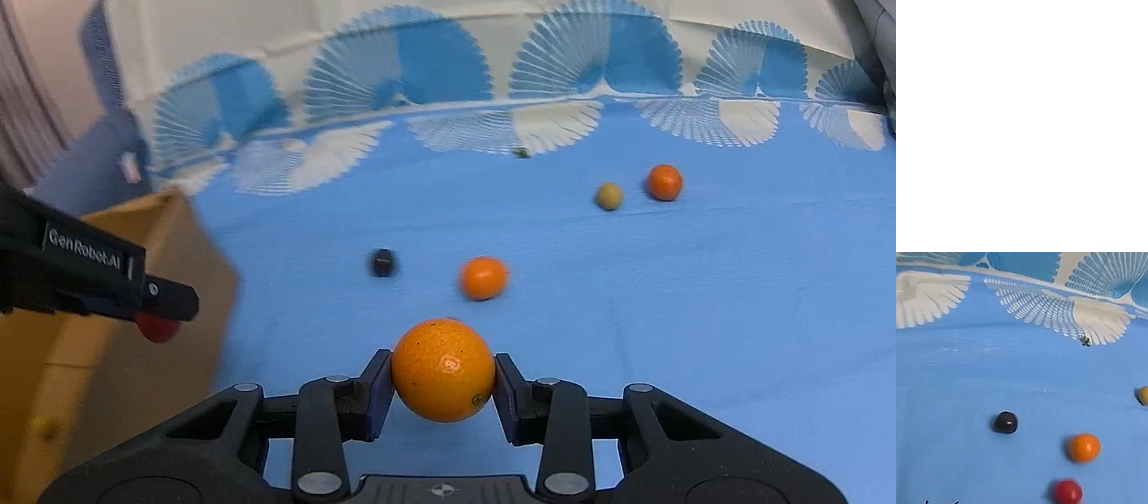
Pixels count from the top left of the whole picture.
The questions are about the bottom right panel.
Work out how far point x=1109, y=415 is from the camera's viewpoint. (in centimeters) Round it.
Roughly 44 cm.
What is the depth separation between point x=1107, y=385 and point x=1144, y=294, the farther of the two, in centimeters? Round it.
Approximately 16 cm.
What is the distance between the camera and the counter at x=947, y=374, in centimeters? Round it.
It's roughly 40 cm from the lens.
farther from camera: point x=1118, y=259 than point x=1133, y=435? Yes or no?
Yes.
